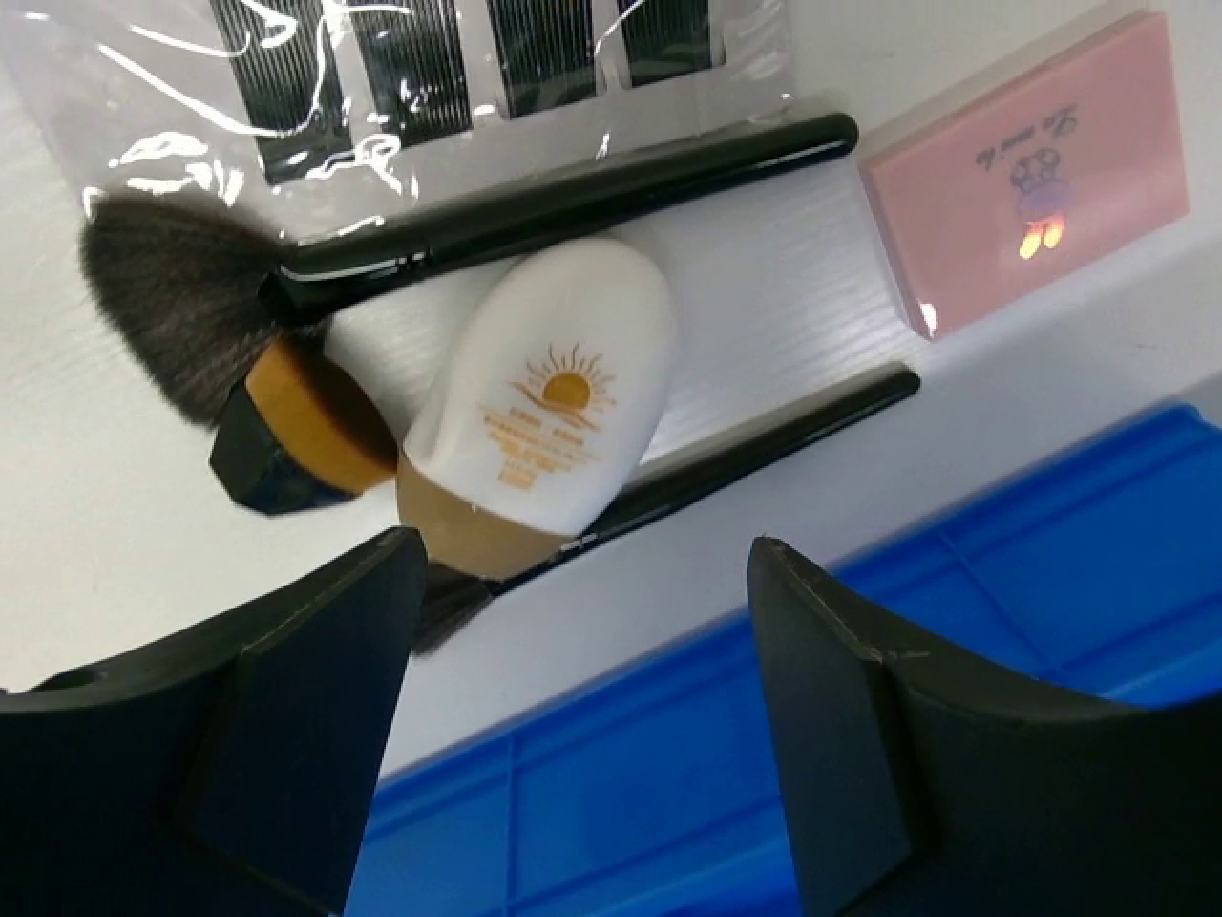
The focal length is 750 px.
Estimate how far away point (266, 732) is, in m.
0.087
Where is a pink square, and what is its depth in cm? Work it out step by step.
Position in the image: (1054, 170)
Opposite edges: (890, 253), (1175, 105)
Span in the image = √((1175 - 890)² + (253 - 105)²) = 321 px
Actual span ≈ 7.6 cm
Distance from the camera = focal length · actual span / span in the image = 750 · 7.6 / 321 = 17.8 cm
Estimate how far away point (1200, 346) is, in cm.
22.5
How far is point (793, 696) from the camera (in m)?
0.113
